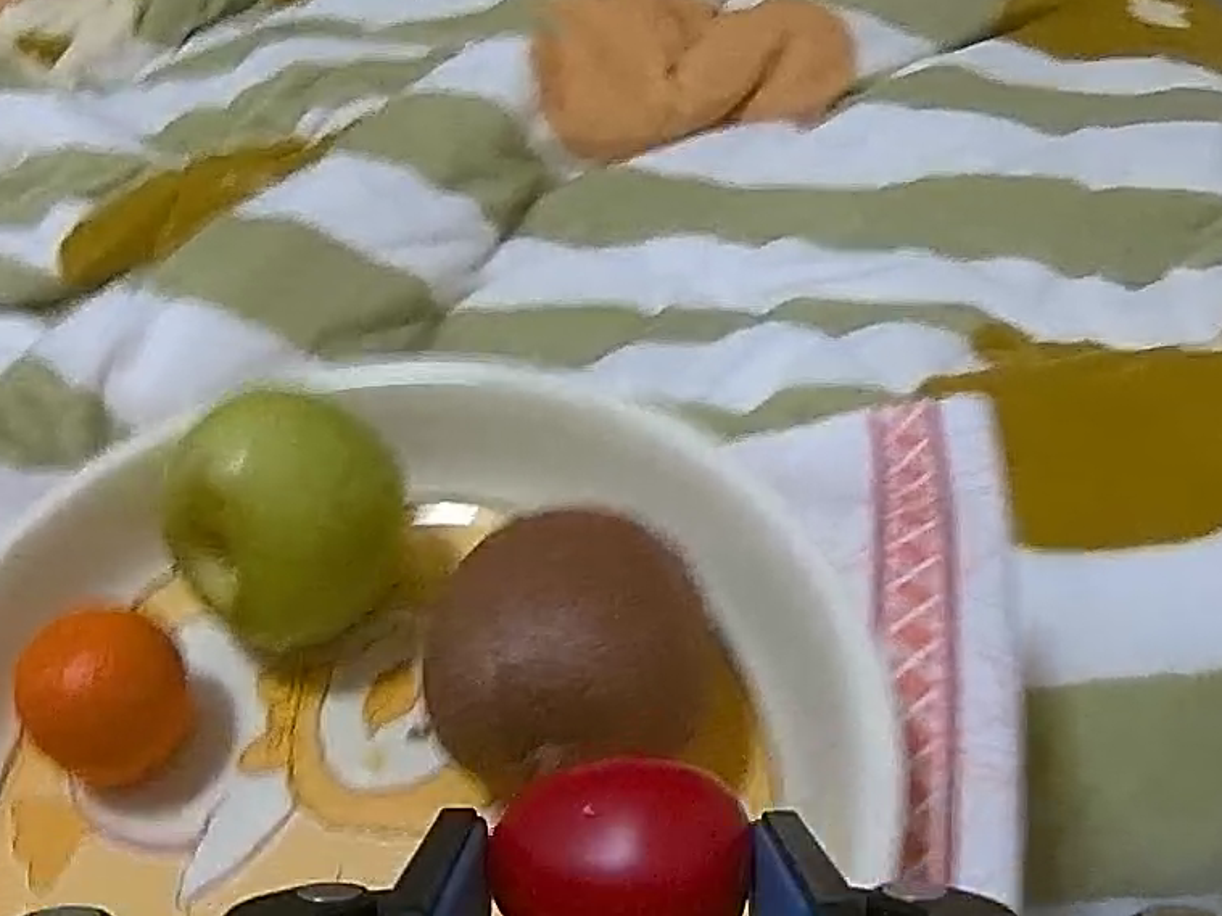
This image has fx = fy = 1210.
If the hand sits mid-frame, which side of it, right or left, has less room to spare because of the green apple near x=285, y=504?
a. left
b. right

a

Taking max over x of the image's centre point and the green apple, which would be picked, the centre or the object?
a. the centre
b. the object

a

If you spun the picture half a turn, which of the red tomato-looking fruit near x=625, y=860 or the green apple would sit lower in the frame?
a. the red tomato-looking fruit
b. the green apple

b

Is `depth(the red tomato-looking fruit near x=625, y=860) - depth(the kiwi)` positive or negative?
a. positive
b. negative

b

